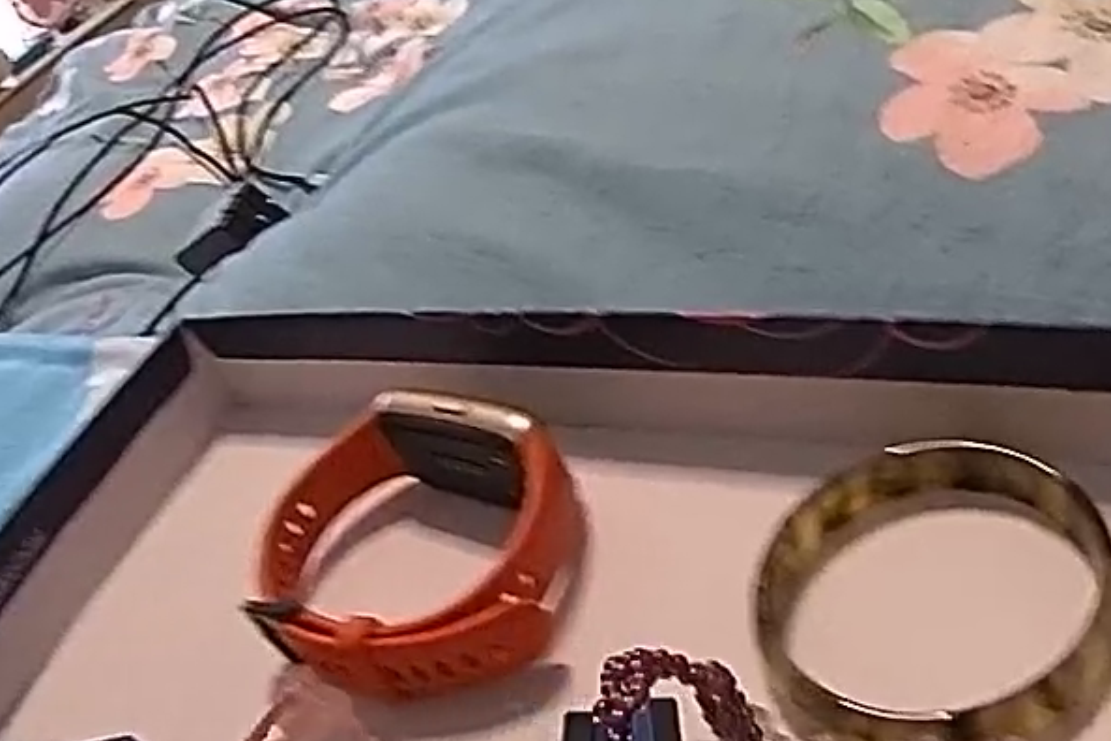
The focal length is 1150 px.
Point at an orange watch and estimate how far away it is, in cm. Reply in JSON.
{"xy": [461, 446], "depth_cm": 22.9}
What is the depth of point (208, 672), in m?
0.234
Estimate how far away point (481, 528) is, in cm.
23.7
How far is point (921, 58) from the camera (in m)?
0.418
